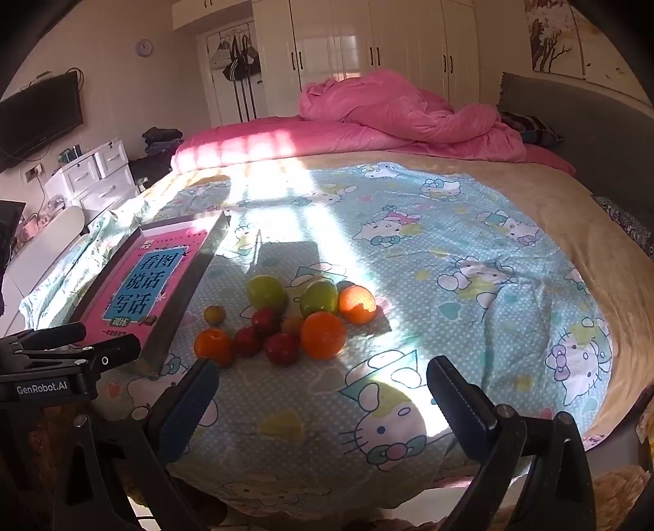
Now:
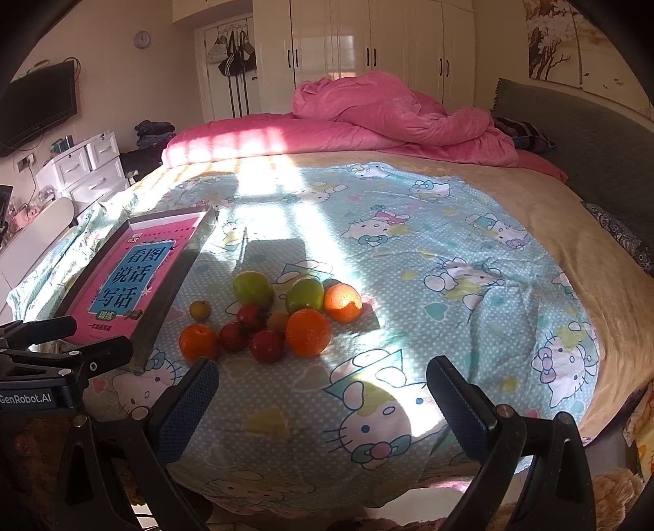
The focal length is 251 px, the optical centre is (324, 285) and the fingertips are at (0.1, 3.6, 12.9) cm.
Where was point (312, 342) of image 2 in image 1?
[327, 344]
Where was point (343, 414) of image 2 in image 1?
[359, 416]
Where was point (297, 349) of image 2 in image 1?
[312, 352]
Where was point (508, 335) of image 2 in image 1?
[522, 333]
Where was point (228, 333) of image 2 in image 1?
[243, 337]
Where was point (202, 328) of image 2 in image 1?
[217, 333]
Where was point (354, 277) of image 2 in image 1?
[368, 279]
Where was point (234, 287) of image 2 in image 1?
[248, 291]
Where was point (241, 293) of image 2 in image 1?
[255, 297]
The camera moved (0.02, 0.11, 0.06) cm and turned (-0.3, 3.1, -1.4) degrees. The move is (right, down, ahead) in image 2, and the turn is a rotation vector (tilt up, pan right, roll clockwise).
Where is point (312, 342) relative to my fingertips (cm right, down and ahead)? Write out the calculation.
Same point in image 1: (327, 344)
Lens distortion: small
Without the rotation = (327, 344) rotated by (0.3, -3.1, 1.4) degrees = (312, 343)
Shift in y = 343 − 342 = 1 px, too small to triangulate
Depth ≈ 20.8 cm
Right of the camera = (x − centre x) × depth / focal length = (312 − 324) × 20.8 / 251 = -1.0 cm
Down from the camera = (y − centre y) × depth / focal length = (342 − 285) × 20.8 / 251 = 4.7 cm
Offset = (right, down, depth) − fingertips = (-1.0, 4.7, 20.8) − (0.1, 3.6, 12.9) = (-1.1, 1.1, 7.9) cm
Is that point where the fingertips would close? no
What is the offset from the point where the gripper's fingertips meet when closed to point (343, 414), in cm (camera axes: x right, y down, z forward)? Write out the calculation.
Same point in image 1: (359, 416)
Lens distortion: too large to triangulate
Depth ≈ 17.8 cm
Right of the camera ≈ 1.5 cm
Down from the camera ≈ 10.1 cm
Offset = (right, down, depth) − fingertips = (1.5, 10.1, 17.8) − (0.1, 3.6, 12.9) = (1.4, 6.5, 4.9) cm
Is that point where the fingertips would close? no
